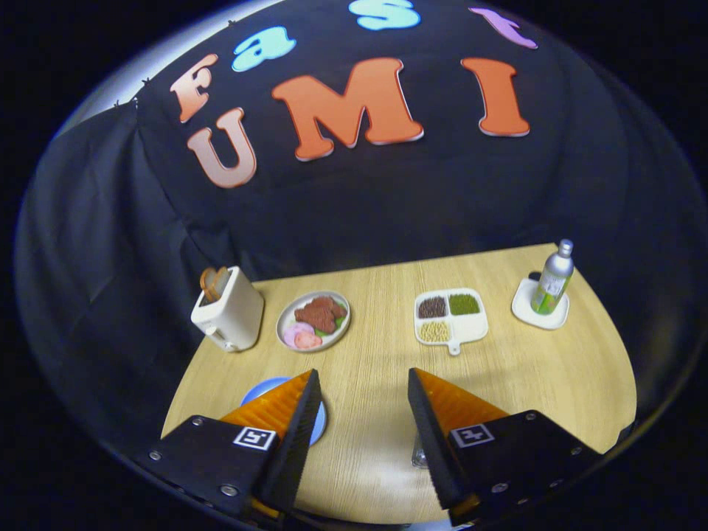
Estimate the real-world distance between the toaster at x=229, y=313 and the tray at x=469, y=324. Roughly 21.6 inches
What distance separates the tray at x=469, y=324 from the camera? Roughly 17.7 inches
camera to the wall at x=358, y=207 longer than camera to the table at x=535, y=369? Yep
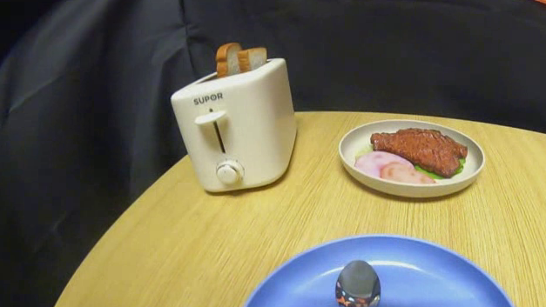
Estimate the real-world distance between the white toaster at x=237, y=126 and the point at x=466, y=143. Roughly 12.9 inches
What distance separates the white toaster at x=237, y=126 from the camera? Roughly 13.5 inches
